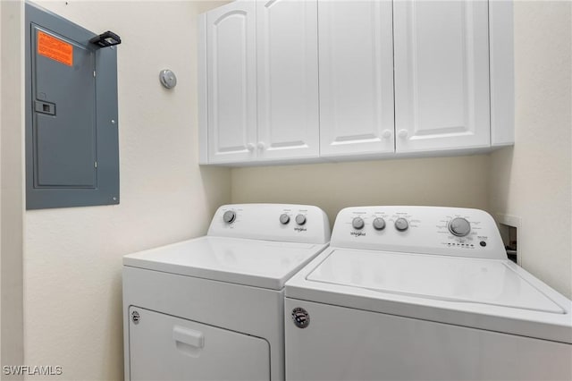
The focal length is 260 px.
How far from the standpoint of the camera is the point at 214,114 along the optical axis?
146 centimetres

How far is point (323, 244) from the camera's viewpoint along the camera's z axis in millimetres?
1224

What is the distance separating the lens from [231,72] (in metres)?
1.42

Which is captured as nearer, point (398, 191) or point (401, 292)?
point (401, 292)

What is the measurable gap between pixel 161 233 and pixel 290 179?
0.78 meters

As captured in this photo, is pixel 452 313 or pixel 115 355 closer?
pixel 452 313

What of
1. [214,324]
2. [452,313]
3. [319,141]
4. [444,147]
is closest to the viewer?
[452,313]

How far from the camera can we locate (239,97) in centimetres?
140

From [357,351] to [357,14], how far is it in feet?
4.19

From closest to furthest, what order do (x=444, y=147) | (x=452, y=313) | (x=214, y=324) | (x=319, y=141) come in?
(x=452, y=313) < (x=214, y=324) < (x=444, y=147) < (x=319, y=141)

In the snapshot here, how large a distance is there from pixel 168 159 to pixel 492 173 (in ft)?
5.02

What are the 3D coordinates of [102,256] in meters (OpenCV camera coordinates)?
(-0.71, 0.25, 1.01)

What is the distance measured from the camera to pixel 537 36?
0.78 meters

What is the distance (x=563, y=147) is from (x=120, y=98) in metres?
1.48

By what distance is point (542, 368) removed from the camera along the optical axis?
1.73 ft

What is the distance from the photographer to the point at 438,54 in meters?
1.02

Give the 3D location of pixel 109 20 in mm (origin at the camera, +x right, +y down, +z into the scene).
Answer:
(-709, -684, 1045)

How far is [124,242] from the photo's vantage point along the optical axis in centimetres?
109

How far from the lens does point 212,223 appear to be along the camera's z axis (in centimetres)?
150

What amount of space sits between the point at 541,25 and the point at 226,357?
138 cm

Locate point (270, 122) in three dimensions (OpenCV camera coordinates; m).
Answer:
(-0.08, -0.35, 1.34)

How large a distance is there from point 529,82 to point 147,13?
1.54m
